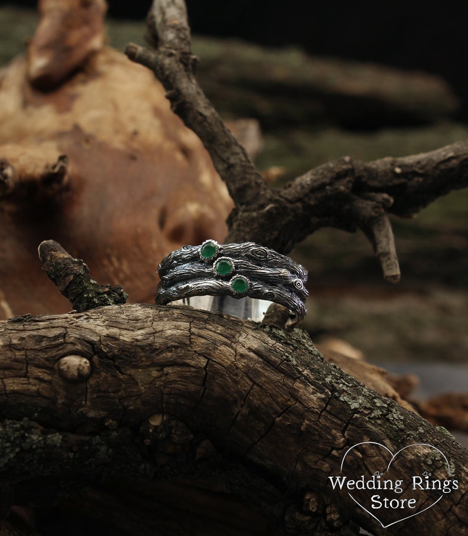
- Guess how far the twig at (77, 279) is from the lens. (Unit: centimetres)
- About 13.8 centimetres.
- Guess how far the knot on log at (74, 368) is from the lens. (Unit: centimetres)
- About 12.5 centimetres.
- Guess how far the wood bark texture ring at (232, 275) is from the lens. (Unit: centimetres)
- About 14.1 centimetres.
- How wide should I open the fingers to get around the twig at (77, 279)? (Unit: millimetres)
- My estimate is 5 millimetres.
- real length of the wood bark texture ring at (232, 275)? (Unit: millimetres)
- It measures roughly 22 millimetres.
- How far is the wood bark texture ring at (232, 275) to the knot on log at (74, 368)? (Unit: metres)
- That's roughly 0.029 metres.
